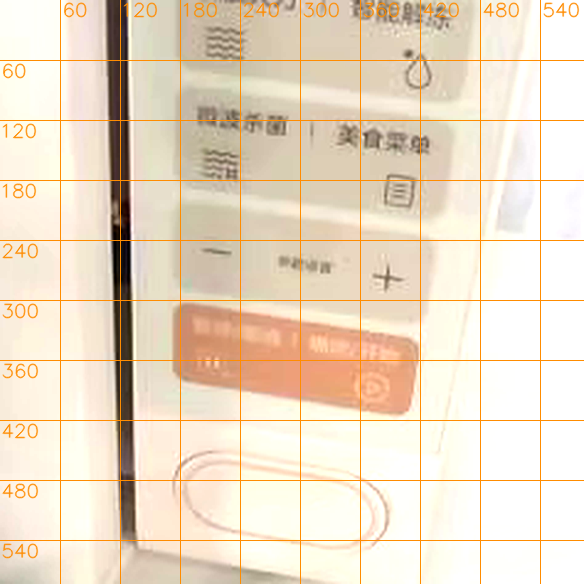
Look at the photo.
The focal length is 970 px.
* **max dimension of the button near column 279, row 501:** 57 millimeters
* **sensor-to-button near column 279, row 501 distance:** 261 millimeters
